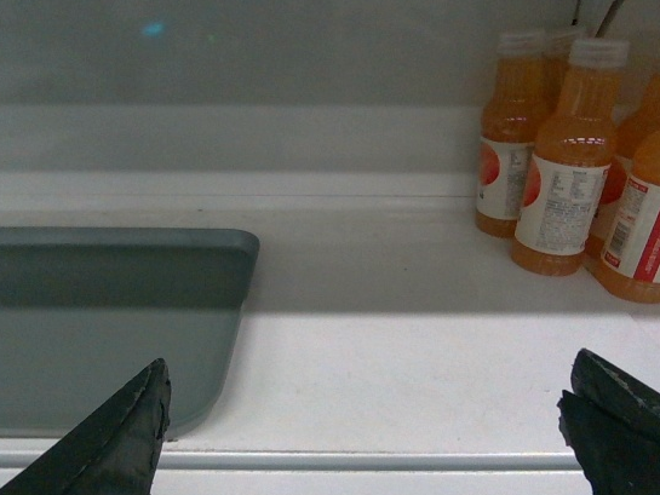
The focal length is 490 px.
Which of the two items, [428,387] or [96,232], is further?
[96,232]

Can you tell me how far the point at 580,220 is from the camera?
0.42 meters

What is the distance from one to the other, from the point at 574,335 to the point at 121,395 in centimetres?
37.0

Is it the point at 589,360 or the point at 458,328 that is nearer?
the point at 589,360

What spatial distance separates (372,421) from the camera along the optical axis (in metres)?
0.29

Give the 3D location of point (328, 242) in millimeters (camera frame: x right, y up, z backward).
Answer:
(-2, 5, -507)

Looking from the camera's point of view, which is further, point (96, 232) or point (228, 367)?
point (96, 232)

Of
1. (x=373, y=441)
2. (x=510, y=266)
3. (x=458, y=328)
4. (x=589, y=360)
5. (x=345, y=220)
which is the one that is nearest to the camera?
(x=589, y=360)

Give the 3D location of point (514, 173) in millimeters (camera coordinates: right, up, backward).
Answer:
(178, 72, -475)

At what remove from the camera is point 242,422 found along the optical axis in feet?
0.95

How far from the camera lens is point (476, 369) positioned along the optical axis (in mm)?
336

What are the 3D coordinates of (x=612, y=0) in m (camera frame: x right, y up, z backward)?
(0.246, 0.216, -0.431)

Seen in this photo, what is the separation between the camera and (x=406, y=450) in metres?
0.27

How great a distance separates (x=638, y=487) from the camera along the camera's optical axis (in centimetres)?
8.0

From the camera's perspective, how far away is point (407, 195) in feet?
1.88

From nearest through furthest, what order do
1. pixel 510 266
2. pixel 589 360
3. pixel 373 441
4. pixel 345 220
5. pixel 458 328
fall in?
pixel 589 360 < pixel 373 441 < pixel 458 328 < pixel 510 266 < pixel 345 220

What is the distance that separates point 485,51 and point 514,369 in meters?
0.33

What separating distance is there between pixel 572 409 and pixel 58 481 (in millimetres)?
91

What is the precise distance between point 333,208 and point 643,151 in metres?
0.31

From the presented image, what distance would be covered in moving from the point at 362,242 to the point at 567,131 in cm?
21.2

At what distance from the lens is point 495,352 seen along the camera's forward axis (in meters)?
0.35

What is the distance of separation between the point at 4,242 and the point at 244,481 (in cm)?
38.4

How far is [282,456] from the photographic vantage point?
0.27 meters
